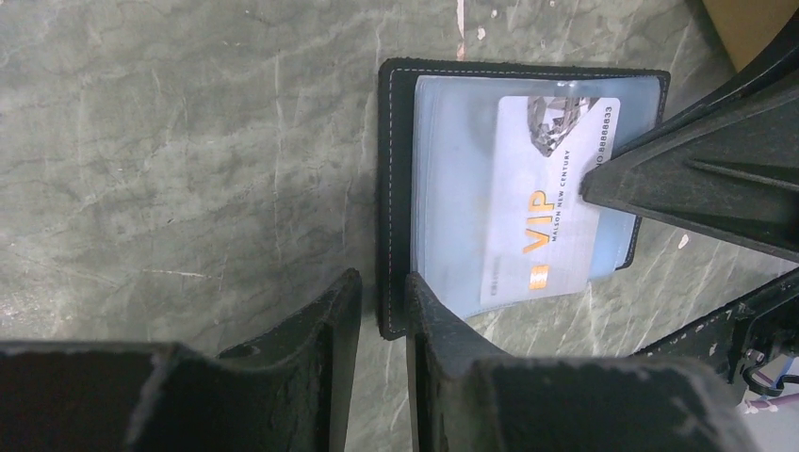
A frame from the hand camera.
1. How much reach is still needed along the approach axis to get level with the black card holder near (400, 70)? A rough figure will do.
4 centimeters or so.
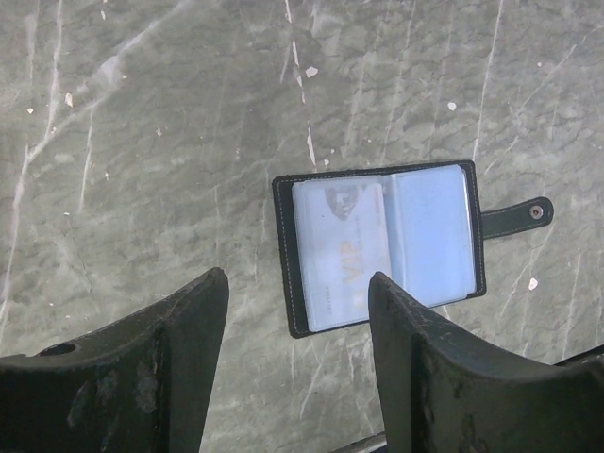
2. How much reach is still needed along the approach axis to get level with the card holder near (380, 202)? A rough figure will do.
11 centimeters or so.
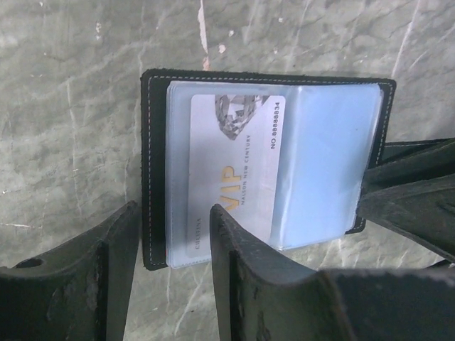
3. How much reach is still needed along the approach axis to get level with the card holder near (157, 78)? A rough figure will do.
4 centimeters or so.
